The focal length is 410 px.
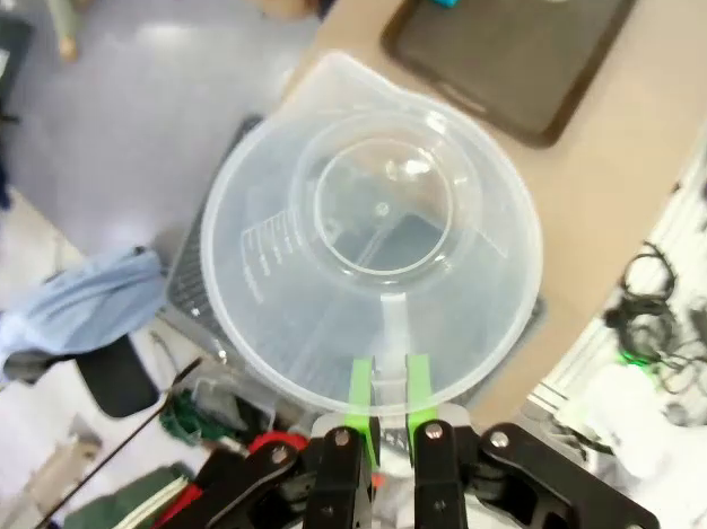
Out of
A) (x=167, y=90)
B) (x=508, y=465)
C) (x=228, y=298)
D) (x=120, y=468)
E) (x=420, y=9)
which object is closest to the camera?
(x=508, y=465)

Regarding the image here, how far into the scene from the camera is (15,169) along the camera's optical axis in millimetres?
1853

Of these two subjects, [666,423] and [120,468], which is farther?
[120,468]

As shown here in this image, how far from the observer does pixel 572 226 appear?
1.811 ft

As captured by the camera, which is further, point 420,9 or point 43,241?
point 43,241

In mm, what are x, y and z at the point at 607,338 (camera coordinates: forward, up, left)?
(706, -148, -509)

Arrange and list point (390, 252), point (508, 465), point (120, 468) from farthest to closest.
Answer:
point (120, 468)
point (390, 252)
point (508, 465)

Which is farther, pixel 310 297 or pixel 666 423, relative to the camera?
pixel 666 423

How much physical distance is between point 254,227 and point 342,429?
0.070 metres

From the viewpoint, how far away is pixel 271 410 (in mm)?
1675

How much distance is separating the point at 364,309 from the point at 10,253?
291.3 centimetres

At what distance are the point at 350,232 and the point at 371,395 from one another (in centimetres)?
9.1

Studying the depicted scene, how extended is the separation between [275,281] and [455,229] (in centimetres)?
8.5

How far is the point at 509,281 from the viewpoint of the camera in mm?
118

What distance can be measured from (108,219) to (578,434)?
2.074 m

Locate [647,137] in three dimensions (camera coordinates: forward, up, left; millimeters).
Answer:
(492, 198, -449)

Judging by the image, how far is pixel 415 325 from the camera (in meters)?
0.156

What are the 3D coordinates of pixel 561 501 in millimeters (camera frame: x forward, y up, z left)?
(72, -53, -46)

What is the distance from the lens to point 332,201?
0.186 m

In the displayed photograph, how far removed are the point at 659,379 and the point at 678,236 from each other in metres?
0.290

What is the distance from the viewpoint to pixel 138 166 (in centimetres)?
166.9

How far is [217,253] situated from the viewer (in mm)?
111

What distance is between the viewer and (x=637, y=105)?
0.484m
